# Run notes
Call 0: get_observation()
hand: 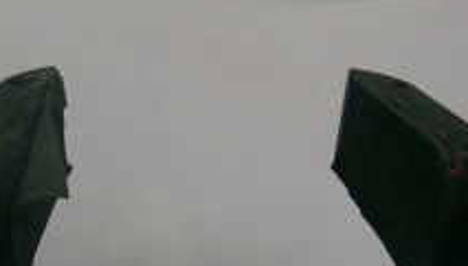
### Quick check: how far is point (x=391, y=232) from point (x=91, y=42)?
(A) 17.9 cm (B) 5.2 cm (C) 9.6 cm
(A) 17.9 cm

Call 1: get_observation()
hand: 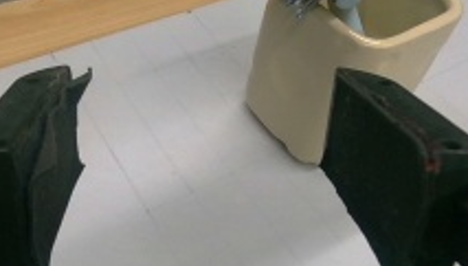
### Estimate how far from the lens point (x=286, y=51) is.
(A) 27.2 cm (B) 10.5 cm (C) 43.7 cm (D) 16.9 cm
(A) 27.2 cm

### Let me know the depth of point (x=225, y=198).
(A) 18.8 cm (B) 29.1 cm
(B) 29.1 cm

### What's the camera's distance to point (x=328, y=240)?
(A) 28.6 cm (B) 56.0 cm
(A) 28.6 cm

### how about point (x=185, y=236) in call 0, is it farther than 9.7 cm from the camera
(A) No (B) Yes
(B) Yes

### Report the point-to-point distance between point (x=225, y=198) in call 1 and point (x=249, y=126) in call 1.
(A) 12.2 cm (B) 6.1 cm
(B) 6.1 cm

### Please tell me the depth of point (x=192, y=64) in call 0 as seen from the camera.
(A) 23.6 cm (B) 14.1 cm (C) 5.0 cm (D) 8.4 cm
(A) 23.6 cm

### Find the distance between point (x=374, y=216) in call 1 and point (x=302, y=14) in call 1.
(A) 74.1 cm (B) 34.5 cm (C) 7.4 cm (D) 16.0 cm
(D) 16.0 cm

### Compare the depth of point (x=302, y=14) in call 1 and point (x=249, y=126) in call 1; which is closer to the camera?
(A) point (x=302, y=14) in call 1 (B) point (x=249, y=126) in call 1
(A) point (x=302, y=14) in call 1

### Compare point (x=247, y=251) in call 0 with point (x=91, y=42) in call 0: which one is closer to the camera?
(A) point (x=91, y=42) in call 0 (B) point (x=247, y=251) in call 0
(B) point (x=247, y=251) in call 0

